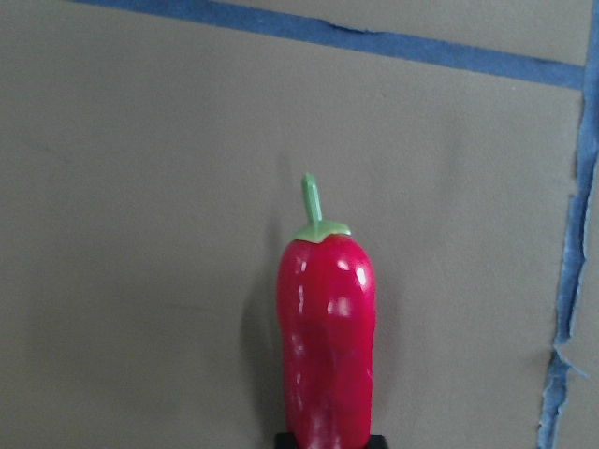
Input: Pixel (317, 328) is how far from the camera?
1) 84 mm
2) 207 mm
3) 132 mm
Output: 3)
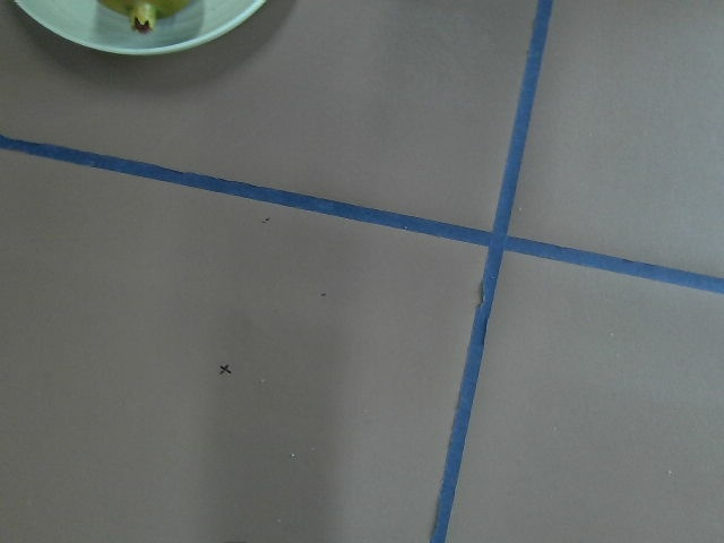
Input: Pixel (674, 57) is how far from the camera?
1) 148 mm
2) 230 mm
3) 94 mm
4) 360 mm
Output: 4)
